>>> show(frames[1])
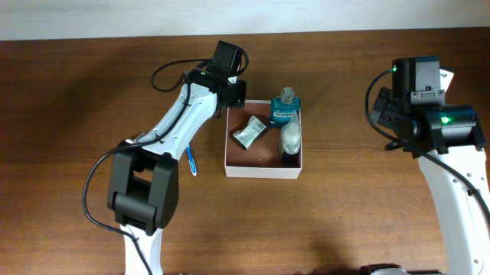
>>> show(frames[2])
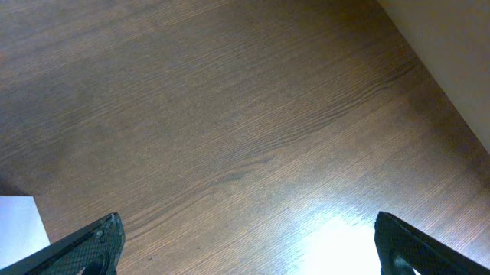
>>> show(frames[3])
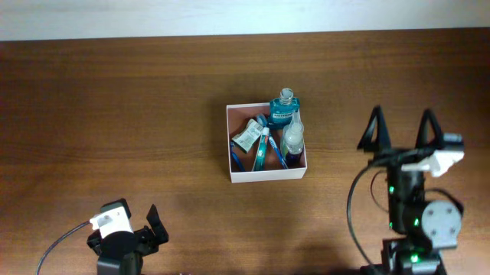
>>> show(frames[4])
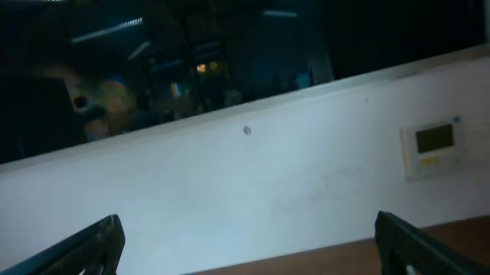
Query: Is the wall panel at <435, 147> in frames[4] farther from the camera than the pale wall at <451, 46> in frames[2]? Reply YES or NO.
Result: YES.
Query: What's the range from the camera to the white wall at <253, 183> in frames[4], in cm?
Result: 59.4 cm.
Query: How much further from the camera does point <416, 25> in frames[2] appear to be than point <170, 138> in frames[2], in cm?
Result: 10.5 cm.
